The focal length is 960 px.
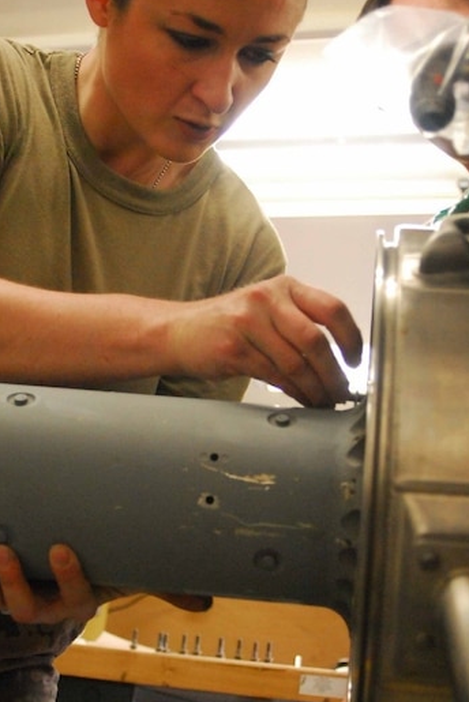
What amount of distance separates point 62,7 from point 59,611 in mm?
1895

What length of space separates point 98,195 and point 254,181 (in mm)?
1718

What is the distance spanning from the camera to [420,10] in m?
0.56

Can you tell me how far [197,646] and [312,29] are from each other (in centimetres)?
153

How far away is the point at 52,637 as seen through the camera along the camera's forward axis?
945 millimetres

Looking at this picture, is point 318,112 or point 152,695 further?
point 318,112

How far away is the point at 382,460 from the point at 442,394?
0.04 m

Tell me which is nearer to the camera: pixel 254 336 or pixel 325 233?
pixel 254 336

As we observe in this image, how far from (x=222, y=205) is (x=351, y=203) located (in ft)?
5.48

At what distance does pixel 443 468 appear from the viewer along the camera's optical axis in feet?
1.31

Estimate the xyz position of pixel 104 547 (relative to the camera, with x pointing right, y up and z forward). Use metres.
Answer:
(-0.07, -0.10, 0.48)

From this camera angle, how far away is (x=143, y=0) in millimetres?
859

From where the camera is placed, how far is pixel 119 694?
1.58 m

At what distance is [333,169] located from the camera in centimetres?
253

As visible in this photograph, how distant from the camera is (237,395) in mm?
1017

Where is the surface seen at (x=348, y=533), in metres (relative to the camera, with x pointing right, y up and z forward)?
(0.05, -0.09, 0.45)

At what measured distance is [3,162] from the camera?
89 centimetres

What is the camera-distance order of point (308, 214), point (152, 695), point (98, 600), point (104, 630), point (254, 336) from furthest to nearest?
point (308, 214), point (104, 630), point (152, 695), point (98, 600), point (254, 336)

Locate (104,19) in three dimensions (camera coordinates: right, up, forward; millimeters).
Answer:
(-125, 318, 928)

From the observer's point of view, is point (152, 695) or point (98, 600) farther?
point (152, 695)

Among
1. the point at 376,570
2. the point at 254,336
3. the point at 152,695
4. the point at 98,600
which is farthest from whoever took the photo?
the point at 152,695

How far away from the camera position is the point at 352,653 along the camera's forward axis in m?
0.42

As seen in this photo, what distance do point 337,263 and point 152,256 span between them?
210 cm
